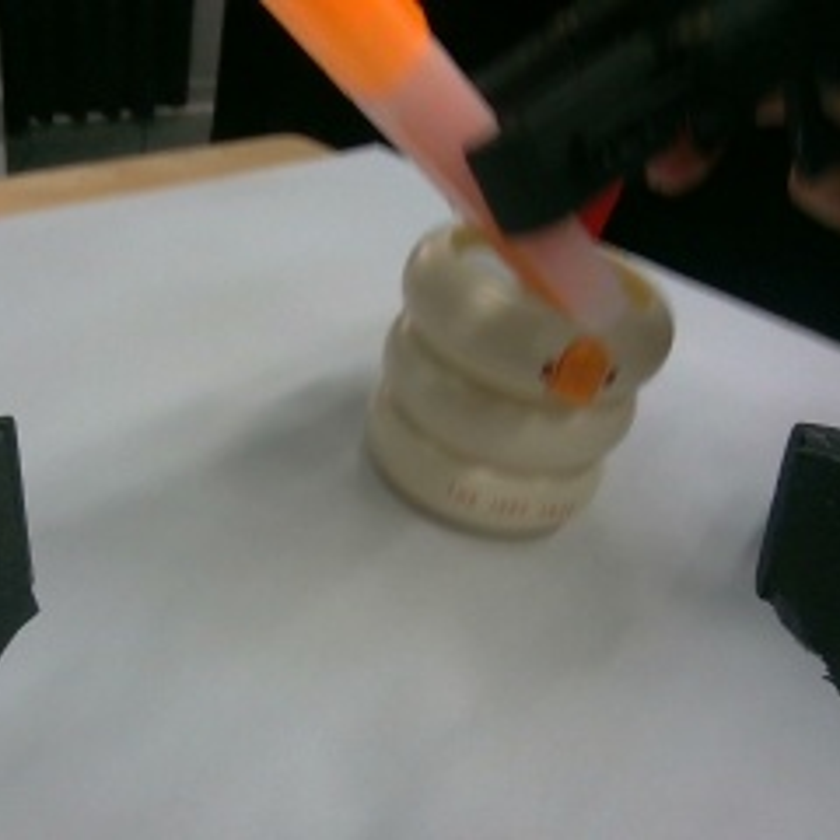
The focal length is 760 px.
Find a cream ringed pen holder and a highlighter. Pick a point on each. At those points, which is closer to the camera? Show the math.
Cream ringed pen holder: at (484, 446), depth: about 27.7 cm
Highlighter: at (365, 40), depth: about 14.1 cm
Comparison: 14.1 < 27.7
Closer: highlighter
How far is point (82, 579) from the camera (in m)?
0.250
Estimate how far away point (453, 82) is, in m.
0.149
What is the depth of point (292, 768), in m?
0.212
